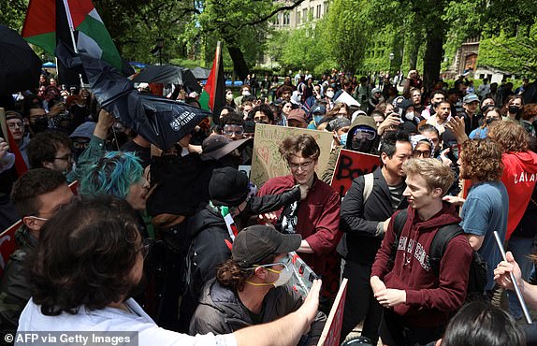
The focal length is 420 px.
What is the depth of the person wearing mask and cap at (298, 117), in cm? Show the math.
Edges: (286, 118), (307, 118)
True size ≈ 30.6 cm
Size in the image = 307 − 286 = 21 px
Distance from the camera = focal length × true size / size in the image = 420 × 30.6 / 21 = 612.0 cm
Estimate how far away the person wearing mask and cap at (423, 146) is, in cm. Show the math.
Edges: (411, 146), (434, 146)
True size ≈ 20.7 cm
Size in the image = 434 − 411 = 23 px
Distance from the camera = focal length × true size / size in the image = 420 × 20.7 / 23 = 378.0 cm
